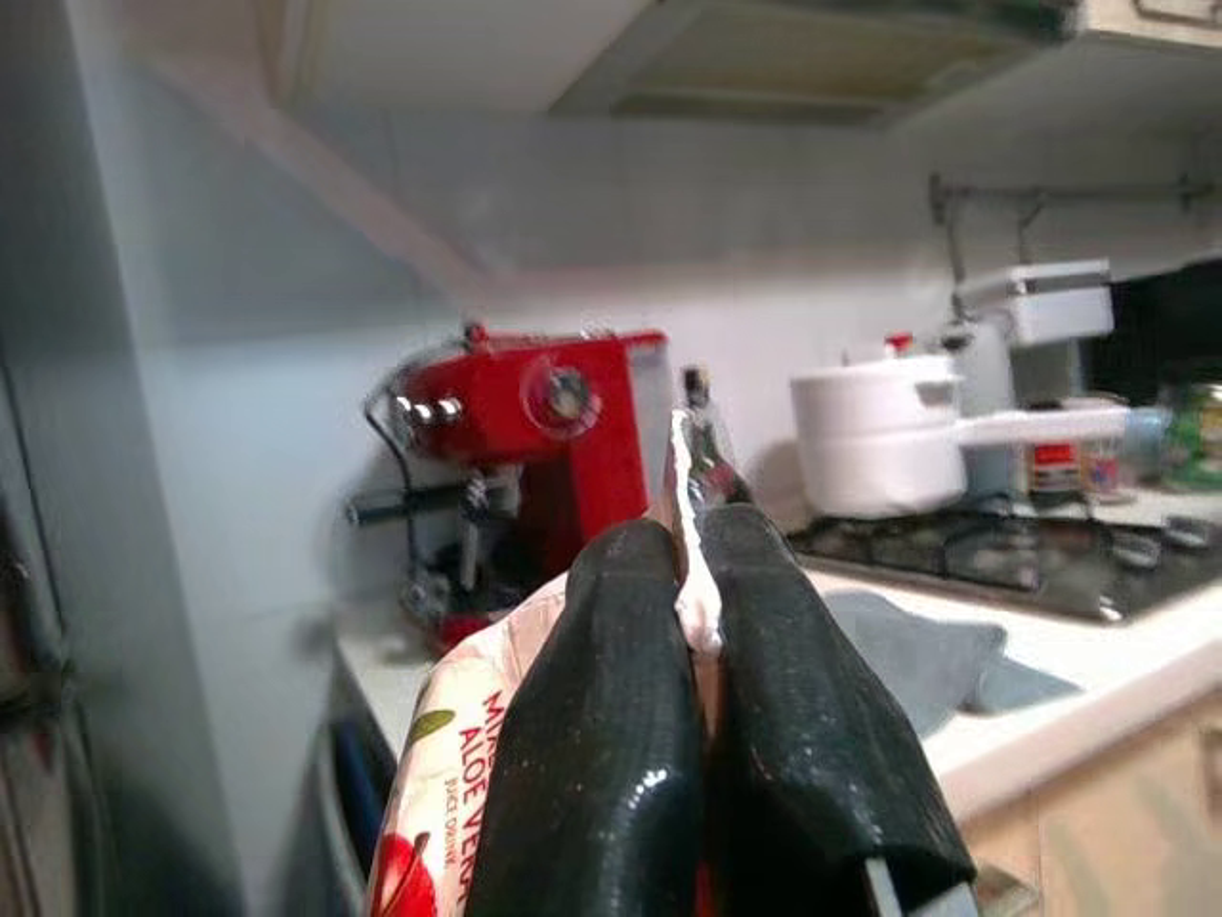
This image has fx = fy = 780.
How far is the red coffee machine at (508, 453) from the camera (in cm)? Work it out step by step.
Actual span ≈ 28.8 cm
Opposite edges: (399, 515), (665, 365)
Span in pixels = √((665 - 399)² + (515 - 365)²) = 305 px
Depth = focal length · actual span / span in pixels = 780 · 28.8 / 305 = 73.7 cm
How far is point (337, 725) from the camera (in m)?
0.819
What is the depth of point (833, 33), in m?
0.818
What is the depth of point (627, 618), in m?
0.066
